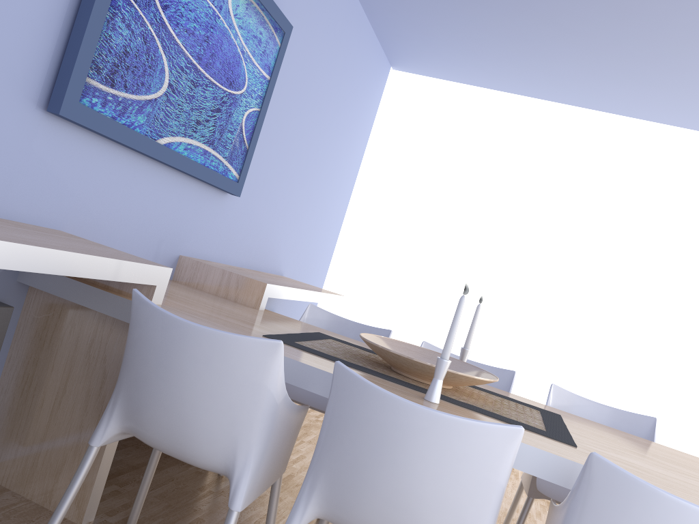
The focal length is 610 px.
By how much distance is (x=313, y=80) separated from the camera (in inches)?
143

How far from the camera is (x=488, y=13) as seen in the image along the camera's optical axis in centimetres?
357

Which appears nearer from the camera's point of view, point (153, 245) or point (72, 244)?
point (72, 244)

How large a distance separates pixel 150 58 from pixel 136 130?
0.26 metres

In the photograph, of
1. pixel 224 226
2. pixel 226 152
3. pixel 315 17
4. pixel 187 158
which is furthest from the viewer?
pixel 315 17

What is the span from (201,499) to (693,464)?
1.76 meters

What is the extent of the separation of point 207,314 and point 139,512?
2.16 ft

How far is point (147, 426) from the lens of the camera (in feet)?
5.01

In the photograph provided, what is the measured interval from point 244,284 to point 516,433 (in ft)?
5.48

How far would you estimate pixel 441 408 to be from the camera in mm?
1634

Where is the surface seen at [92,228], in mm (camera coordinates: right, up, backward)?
(-941, 124, -2215)

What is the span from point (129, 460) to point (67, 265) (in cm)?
126

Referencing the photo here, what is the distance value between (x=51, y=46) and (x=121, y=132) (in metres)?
0.36

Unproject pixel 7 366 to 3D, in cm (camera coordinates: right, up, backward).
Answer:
(-113, -34, -201)

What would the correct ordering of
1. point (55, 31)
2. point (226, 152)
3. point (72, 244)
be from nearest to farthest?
point (72, 244), point (55, 31), point (226, 152)

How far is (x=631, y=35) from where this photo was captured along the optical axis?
3.33 metres

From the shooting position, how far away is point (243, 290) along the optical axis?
8.87 feet

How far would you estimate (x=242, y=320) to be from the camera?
217 cm

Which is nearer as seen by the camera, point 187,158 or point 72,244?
point 72,244

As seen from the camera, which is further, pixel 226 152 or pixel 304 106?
pixel 304 106

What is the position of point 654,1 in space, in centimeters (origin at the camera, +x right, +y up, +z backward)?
(148, 127, -295)

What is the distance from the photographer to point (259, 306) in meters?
2.68

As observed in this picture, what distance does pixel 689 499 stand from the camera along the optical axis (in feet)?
4.70
